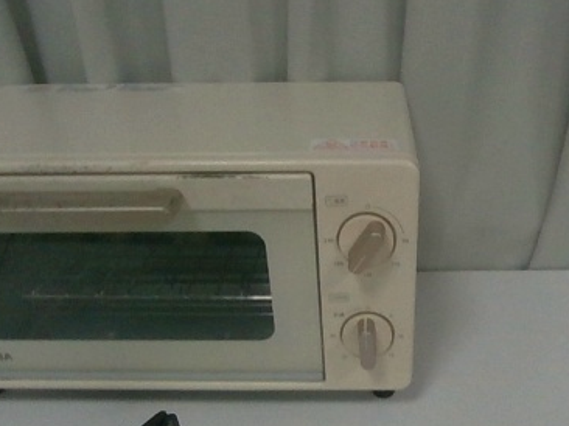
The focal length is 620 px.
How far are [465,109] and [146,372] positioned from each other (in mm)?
319

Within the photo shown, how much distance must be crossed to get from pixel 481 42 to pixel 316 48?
126 millimetres

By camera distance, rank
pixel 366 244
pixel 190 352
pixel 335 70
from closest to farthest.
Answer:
pixel 366 244
pixel 190 352
pixel 335 70

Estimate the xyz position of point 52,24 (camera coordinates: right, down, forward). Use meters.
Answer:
(-0.175, -0.142, 0.508)

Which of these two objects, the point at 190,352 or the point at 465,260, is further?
the point at 465,260

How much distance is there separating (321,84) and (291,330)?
20.2cm

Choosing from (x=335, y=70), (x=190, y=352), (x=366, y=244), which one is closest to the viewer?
(x=366, y=244)

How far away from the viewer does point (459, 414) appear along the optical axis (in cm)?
43.4

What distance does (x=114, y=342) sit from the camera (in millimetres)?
433

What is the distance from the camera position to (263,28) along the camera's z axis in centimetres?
49.4

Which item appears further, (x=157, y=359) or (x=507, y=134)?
(x=507, y=134)

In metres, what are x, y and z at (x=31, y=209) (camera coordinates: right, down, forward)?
(-0.138, -0.001, 0.360)

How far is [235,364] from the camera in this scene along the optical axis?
0.42 meters

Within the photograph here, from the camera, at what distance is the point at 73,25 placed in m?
0.51

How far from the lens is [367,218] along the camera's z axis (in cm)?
35.0

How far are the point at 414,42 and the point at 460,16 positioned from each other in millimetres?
39

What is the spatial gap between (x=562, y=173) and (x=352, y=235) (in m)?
0.26

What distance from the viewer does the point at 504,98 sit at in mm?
497

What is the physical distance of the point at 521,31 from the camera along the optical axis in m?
0.47

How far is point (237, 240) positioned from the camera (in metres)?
0.38

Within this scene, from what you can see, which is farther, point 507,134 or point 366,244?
point 507,134

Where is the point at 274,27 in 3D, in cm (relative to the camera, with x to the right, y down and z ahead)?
(-0.6, -14.1, 49.2)

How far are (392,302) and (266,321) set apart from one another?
0.276 ft
